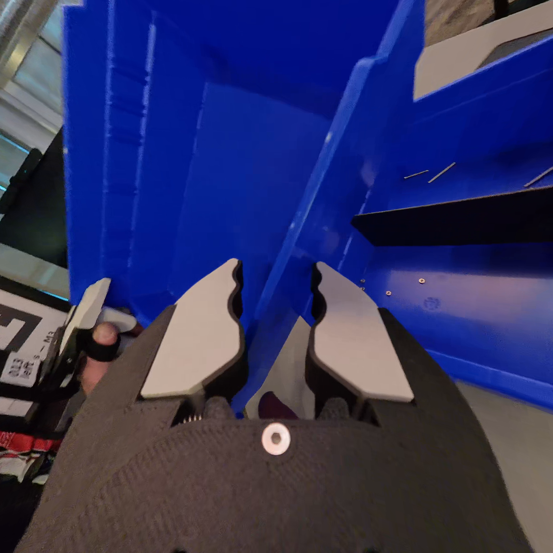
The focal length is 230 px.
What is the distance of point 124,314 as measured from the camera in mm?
274

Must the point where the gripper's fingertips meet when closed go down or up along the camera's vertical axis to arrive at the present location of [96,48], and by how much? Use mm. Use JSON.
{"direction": "up", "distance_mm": 164}

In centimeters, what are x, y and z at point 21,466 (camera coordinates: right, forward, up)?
(-120.5, 109.5, -89.8)

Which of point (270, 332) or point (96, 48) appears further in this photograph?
point (96, 48)

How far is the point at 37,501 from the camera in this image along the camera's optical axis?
11.83 inches

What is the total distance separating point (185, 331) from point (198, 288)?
0.99 inches

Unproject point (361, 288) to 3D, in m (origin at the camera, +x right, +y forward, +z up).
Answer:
(0.118, 0.322, -0.016)

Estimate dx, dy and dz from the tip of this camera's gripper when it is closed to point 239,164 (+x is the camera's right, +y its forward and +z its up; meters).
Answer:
(-0.034, 0.069, 0.096)

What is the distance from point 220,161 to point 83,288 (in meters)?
0.20

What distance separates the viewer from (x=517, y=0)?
1141 millimetres

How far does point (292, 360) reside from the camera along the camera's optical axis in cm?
35.1

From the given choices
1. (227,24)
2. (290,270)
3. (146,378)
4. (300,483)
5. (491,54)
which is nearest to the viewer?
(300,483)

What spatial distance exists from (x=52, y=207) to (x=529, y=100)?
13.798 feet

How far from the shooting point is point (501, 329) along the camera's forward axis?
20.9 cm

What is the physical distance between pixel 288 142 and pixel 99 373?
1.025 ft

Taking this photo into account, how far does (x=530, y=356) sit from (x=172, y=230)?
0.36 meters

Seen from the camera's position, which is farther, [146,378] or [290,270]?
[290,270]

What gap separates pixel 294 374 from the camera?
33.7 cm

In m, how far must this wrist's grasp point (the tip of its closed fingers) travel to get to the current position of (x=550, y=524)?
0.24

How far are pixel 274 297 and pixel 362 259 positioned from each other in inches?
9.89

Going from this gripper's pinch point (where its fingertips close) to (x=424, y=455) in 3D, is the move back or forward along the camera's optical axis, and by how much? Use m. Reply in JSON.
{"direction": "back", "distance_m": 0.093}

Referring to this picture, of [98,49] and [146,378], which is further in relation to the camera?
[98,49]

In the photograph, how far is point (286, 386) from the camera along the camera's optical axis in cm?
33.8

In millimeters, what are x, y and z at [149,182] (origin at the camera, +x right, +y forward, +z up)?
(-127, 233, 94)

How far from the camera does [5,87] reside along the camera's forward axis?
3128mm

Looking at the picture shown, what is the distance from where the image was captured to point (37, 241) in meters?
3.04

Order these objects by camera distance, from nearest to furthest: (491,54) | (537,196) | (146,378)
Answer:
(146,378), (537,196), (491,54)
